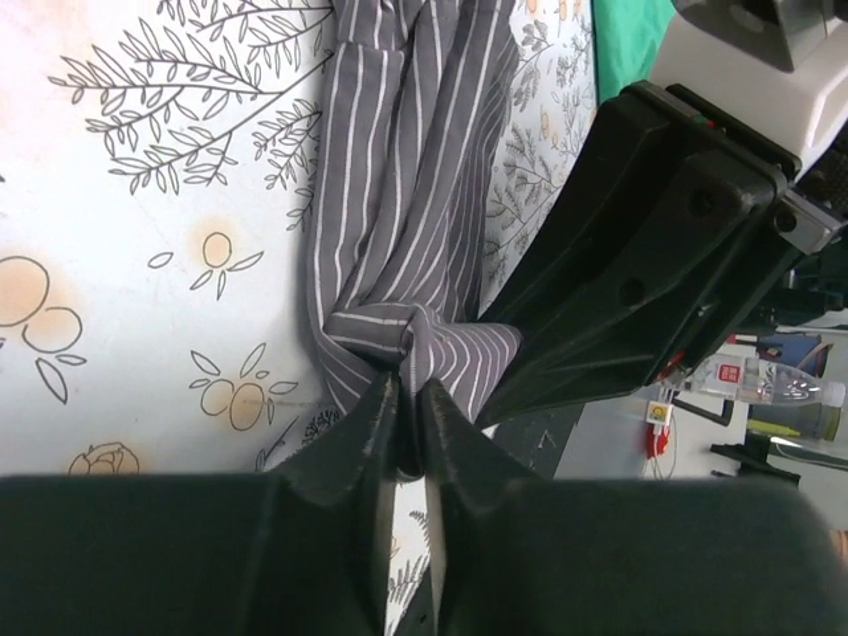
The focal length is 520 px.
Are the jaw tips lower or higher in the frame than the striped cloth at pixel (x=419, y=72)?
lower
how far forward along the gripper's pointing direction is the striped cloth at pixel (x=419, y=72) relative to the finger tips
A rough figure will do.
8 cm
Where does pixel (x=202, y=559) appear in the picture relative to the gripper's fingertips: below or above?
below
